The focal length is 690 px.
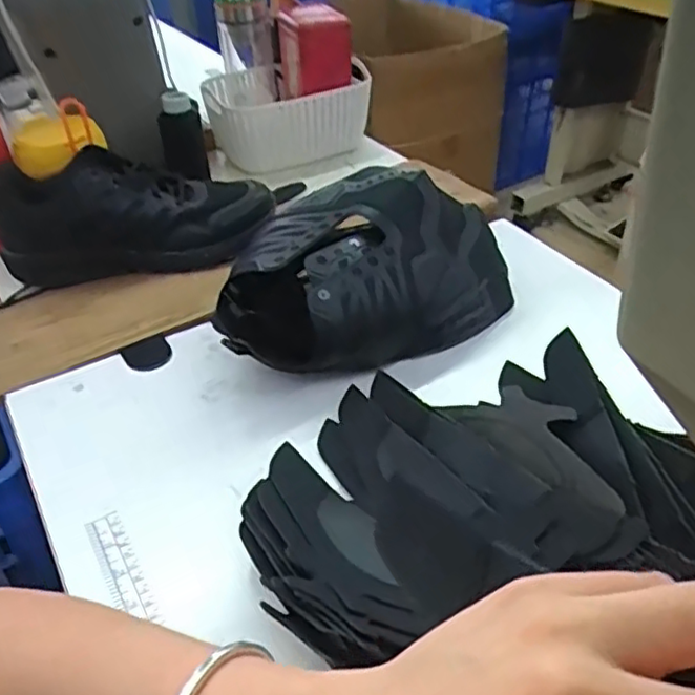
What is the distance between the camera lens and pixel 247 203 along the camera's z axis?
0.718 metres

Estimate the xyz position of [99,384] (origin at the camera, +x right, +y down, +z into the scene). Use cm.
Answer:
(-20.7, 3.1, 57.3)

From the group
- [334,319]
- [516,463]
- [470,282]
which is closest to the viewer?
[516,463]

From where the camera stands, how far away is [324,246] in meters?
0.561

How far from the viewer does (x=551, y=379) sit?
479mm

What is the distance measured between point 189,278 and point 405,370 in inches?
9.85

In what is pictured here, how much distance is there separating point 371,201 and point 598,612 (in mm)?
478

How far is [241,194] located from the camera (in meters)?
0.723

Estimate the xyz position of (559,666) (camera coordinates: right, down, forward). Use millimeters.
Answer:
(48, 73, 158)

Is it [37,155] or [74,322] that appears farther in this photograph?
[37,155]

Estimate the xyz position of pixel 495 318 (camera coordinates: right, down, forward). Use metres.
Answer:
(0.133, -0.026, 0.621)

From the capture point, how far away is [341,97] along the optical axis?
88.8 centimetres

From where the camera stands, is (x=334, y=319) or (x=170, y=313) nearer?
(x=334, y=319)

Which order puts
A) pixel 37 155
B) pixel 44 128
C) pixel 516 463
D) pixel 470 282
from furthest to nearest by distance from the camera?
pixel 44 128 → pixel 37 155 → pixel 470 282 → pixel 516 463

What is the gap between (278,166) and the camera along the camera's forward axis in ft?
3.182

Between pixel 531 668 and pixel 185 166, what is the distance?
77.7 cm

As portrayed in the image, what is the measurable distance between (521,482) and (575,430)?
0.055m

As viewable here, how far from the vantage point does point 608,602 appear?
17.1 centimetres

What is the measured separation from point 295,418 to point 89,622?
278 millimetres

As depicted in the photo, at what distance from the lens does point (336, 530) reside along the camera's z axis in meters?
0.423

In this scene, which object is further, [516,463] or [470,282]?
[470,282]

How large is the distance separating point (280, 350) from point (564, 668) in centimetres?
39.8

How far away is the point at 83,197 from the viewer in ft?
2.205
